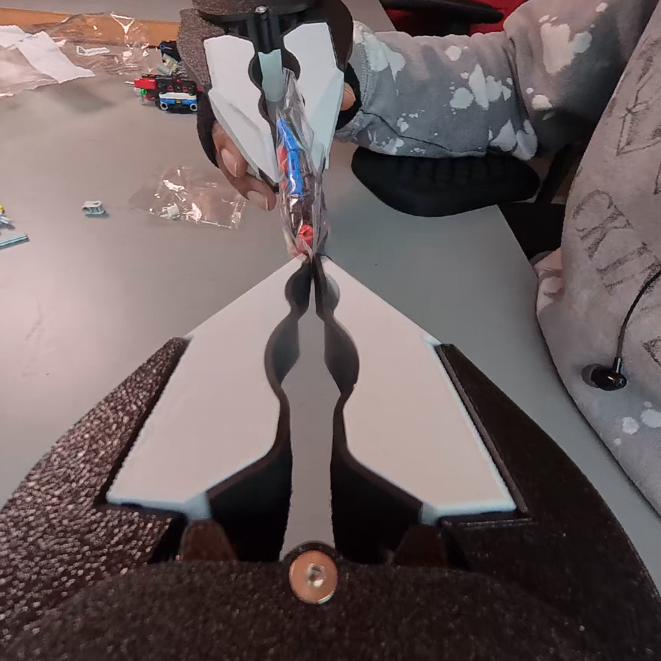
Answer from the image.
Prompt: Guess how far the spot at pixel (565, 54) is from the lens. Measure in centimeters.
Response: 30.8 centimeters

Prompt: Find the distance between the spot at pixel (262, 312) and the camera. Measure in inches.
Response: 4.2 inches

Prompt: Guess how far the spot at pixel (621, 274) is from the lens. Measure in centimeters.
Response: 24.2 centimeters

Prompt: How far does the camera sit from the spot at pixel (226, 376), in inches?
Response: 3.4 inches

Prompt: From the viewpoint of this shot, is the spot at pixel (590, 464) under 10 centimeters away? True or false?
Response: false

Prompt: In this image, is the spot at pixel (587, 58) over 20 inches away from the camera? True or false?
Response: false

